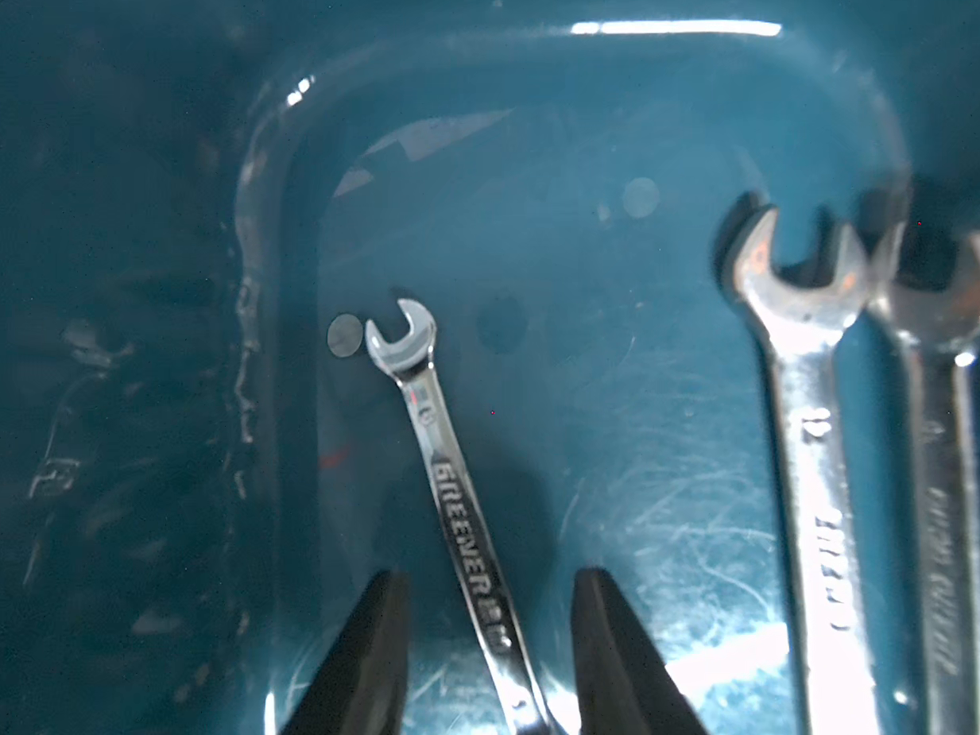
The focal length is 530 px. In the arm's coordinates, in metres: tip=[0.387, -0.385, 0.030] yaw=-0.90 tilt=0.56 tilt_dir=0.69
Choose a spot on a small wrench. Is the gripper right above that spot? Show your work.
Small wrench: at (465, 524)
Spot straight below the gripper: (496, 565)
Gap right in the image ≈ -0.007 m
Gap up in the image ≈ 0.008 m
Image right, in the arm's axes = (cos(yaw), sin(yaw)) = (cos(-0.90), sin(-0.90)) = (0.622, -0.783)
Image up, in the arm's axes = (-sin(yaw), cos(yaw)) = (0.783, 0.622)
Move = gap right × image right + gap up × image up = -0.007 × (0.622, -0.783) + 0.008 × (0.783, 0.622) = (0.002, 0.010) m
New position = tip + move = (0.387, -0.385) + (0.002, 0.010) = (0.389, -0.375) m
Length of the move = √(0.002² + 0.010²) = 0.010 m
Lined up (within 0.02 m)? 0.010 < 0.02, so yes
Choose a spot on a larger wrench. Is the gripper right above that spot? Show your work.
Larger wrench: at (802, 416)
Spot straight below the gripper: (496, 565)
Gap right in the image ≈ 0.060 m
Gap up in the image ≈ 0.028 m
Image right, in the arm's axes = (cos(yaw), sin(yaw)) = (cos(-0.90), sin(-0.90)) = (0.622, -0.783)
Image up, in the arm's axes = (-sin(yaw), cos(yaw)) = (0.783, 0.622)
Move = gap right × image right + gap up × image up = 0.060 × (0.622, -0.783) + 0.028 × (0.783, 0.622) = (0.059, -0.030) m
New position = tip + move = (0.387, -0.385) + (0.059, -0.030) = (0.446, -0.415) m
Length of the move = √(0.059² + (-0.030)²) = 0.066 m
Lined up (within 0.02 m)? 0.066 ≥ 0.02, so no
